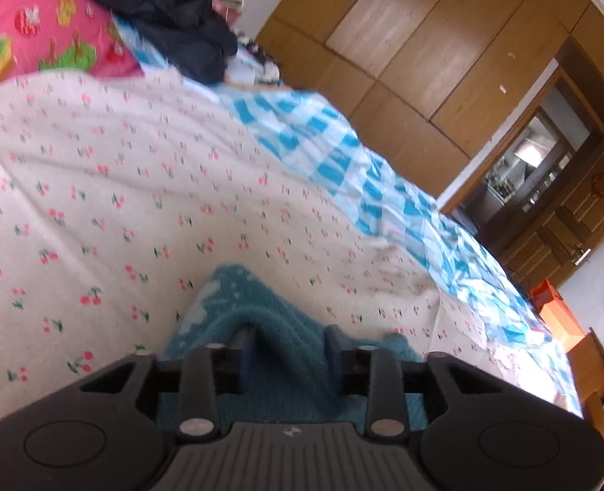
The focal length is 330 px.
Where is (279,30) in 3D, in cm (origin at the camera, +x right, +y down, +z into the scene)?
(-13.7, -142.6, 180.9)

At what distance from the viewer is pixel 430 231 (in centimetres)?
65.0

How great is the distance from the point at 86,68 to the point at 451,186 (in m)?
2.257

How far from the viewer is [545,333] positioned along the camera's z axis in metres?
0.783

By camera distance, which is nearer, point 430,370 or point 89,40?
point 430,370

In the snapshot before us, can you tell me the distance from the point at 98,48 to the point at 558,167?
14.609 feet

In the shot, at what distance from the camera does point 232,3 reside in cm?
102.9

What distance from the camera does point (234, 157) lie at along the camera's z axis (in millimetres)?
406

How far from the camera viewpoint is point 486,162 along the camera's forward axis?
2.381 meters

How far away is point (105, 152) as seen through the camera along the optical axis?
0.881ft

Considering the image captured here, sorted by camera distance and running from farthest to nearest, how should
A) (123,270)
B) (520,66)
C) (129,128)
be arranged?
(520,66) → (129,128) → (123,270)

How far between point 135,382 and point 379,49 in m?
2.154

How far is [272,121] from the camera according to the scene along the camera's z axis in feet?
2.078

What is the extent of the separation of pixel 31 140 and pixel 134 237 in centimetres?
15.4

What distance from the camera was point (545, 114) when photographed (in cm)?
287.2

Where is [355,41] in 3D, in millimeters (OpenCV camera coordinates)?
(344, -1290, 1738)

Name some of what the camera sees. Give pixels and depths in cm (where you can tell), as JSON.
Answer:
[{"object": "blue-and-white checked quilt", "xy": [376, 180], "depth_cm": 77.7}, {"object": "cherry-print bed sheet", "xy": [92, 196], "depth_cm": 22.2}, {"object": "fuzzy teal garment", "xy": [241, 309]}, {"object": "pink printed pillow", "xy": [28, 44]}]

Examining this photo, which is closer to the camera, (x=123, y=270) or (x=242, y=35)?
(x=123, y=270)
